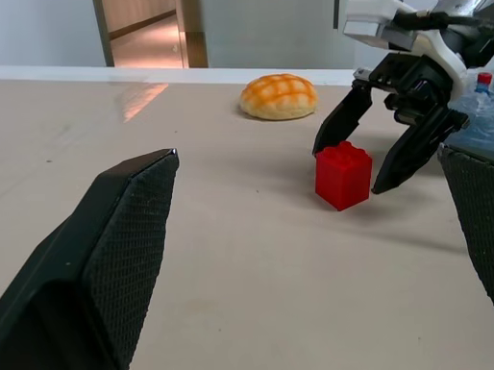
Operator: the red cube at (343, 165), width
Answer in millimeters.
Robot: 41
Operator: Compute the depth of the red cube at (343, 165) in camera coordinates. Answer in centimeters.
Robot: 27.2
